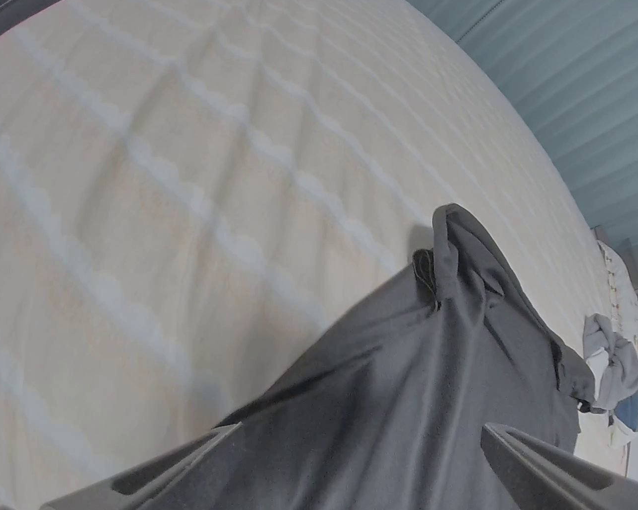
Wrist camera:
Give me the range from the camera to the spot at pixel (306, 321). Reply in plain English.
It's 6.3 in away.
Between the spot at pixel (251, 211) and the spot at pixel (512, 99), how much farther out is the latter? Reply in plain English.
32.0 in, approximately.
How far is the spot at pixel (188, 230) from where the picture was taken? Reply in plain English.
It's roughly 6.1 in from the lens.
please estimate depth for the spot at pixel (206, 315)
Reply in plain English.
Around 5.5 in.
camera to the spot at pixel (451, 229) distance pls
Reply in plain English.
7.6 in, roughly.
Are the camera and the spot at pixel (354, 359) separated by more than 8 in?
Nope.
